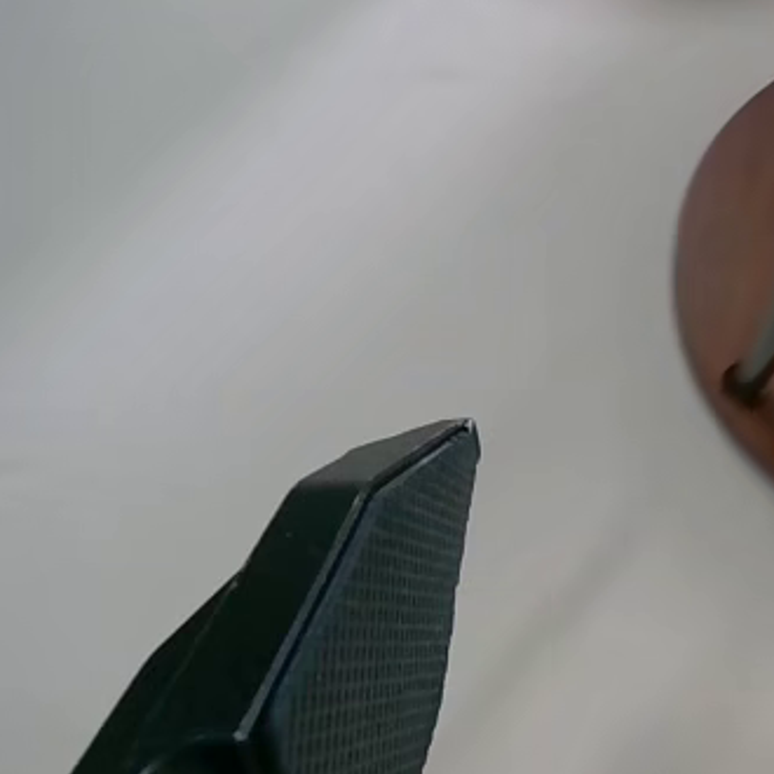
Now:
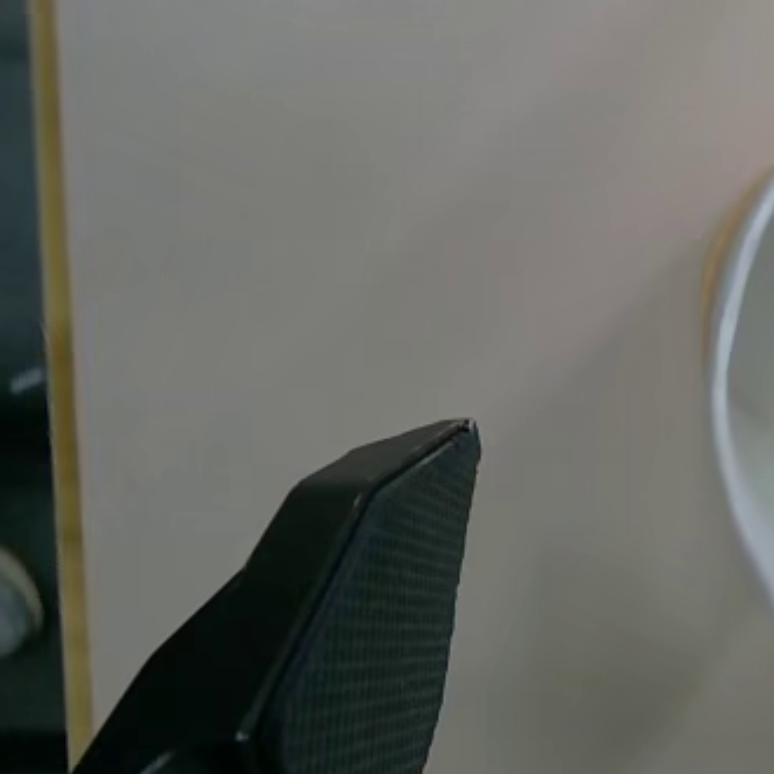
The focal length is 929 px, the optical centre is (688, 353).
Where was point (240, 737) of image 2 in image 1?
on the gripper
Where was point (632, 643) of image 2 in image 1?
out of view
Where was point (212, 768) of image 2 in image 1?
on the gripper
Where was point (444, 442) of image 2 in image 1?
on the gripper
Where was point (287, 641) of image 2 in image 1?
on the gripper
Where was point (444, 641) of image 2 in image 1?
on the gripper
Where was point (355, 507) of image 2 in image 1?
on the gripper
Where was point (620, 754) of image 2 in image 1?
out of view
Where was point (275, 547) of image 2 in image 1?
on the gripper
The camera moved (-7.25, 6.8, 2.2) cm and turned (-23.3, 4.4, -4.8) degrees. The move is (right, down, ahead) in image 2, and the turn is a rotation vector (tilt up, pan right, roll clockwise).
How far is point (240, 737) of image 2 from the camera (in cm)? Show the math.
Match in image 1: it moves with the camera, so can't triangulate
Depth: about 5.5 cm
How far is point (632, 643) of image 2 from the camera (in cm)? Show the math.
Match in image 1: out of view, so can't triangulate
Depth: about 17.6 cm
